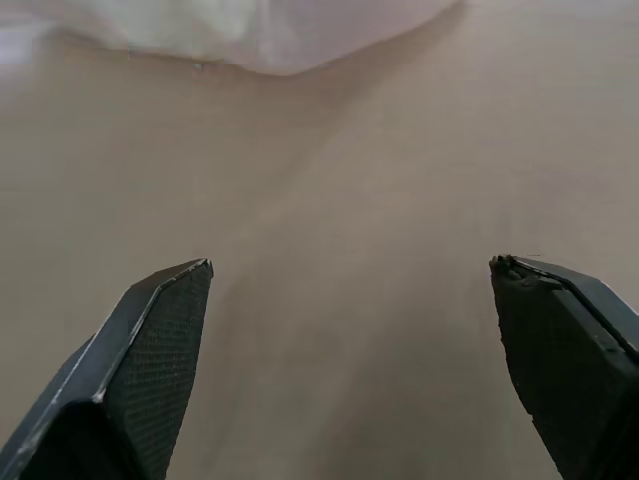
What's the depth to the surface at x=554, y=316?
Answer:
7.2 cm
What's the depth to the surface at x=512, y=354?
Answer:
8.5 cm
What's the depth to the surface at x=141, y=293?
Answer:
7.3 cm
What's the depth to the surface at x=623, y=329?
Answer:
6.1 cm
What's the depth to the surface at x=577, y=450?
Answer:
6.5 cm
